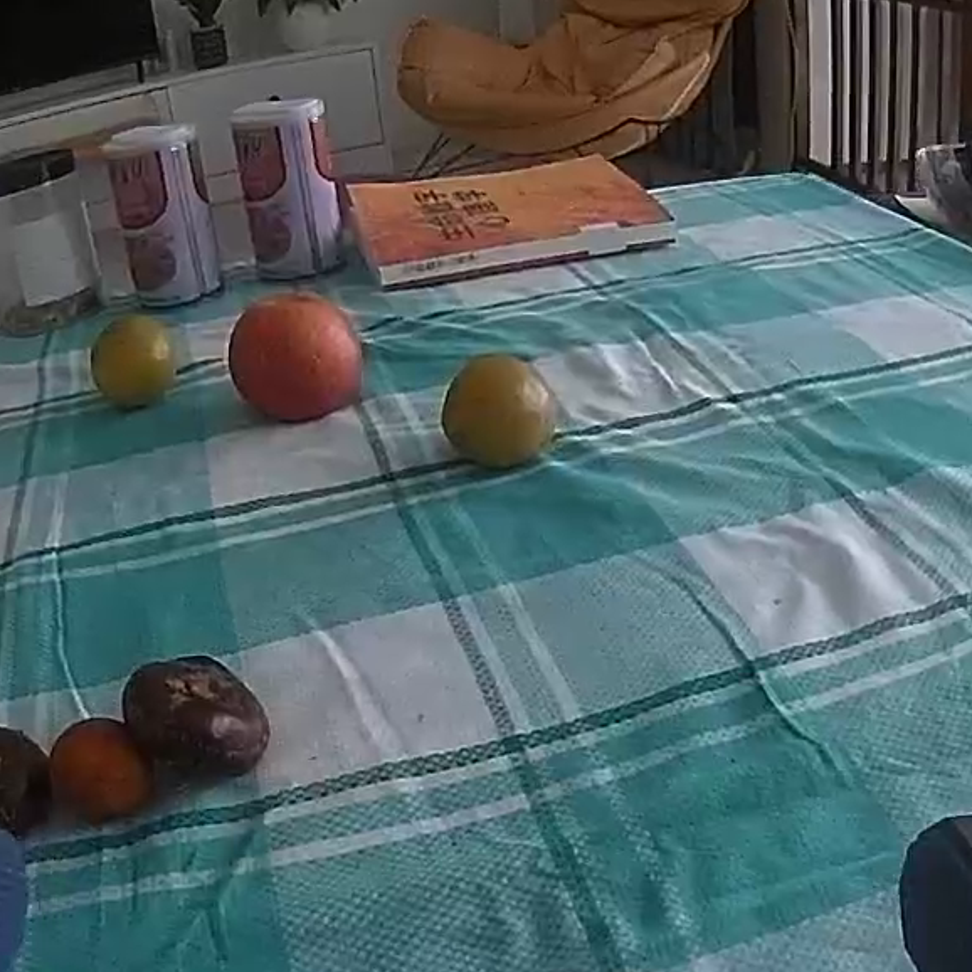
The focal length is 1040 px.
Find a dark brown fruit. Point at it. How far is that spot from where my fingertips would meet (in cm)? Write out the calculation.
Where the fingertips would meet: at (468, 810), depth ≈ 12.9 cm
Dark brown fruit: at (194, 715), depth ≈ 29.3 cm
Forward = object depth - fingertip depth = 29.3 - 12.9 = 16.4 cm
Right of the fingertips ≈ -7.9 cm
Down from the fingertips ≈ 1.9 cm
Distance = √(forward² + right² + down²) = √(16.4² + (-7.9)² + 1.9²) = 18.3 cm
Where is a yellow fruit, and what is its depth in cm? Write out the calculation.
Pixel: (493, 411)
Opposite edges: (499, 355), (499, 468)
Size in the image = 468 - 355 = 113 px
Physical size ≈ 4.8 cm
Distance = focal length × physical size / size in the image = 1040 × 4.8 / 113 = 44.2 cm
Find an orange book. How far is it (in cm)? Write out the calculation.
Pixel: (577, 206)
Opposite edges: (354, 237), (660, 202)
Size in the image = √((660 - 354)² + (237 - 202)²) = 308 px
Physical size ≈ 21.2 cm
Distance = focal length × physical size / size in the image = 1040 × 21.2 / 308 = 71.6 cm
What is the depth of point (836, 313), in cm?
55.9
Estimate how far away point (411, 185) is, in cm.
74.6
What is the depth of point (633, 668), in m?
0.338
